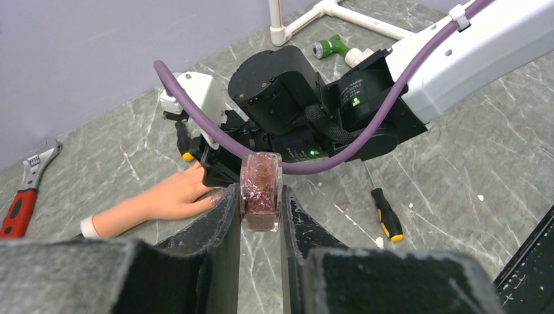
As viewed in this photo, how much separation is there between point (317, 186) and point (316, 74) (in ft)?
0.805

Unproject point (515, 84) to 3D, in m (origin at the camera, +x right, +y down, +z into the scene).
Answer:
(0.476, -0.149, 0.555)

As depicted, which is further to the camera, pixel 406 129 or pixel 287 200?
pixel 406 129

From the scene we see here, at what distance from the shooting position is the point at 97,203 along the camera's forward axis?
1.607 feet

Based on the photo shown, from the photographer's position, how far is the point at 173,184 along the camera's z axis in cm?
45.6

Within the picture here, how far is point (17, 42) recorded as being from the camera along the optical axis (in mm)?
471

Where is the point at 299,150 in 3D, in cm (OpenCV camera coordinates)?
(2.4, -0.8, 28.6)

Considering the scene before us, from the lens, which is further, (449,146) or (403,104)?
(449,146)

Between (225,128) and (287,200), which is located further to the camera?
(225,128)

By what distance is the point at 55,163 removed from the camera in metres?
0.555

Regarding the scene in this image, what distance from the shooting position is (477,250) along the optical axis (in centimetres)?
38.4

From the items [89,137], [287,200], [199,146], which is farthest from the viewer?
[89,137]

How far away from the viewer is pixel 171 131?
0.574 meters

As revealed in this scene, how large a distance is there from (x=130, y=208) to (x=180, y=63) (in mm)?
391

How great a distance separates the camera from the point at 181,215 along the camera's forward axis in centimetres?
44.0

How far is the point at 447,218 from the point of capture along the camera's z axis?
0.414 meters

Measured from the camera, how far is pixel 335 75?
0.622m

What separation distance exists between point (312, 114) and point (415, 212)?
11.10 inches

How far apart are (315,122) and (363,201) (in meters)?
0.244

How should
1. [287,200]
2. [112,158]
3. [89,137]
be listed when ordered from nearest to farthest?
[287,200], [112,158], [89,137]

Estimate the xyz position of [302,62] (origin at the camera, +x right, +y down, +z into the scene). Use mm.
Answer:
(22, -80, 235)

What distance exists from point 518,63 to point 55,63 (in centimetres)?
67.8

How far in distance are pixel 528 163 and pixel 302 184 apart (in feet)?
1.207
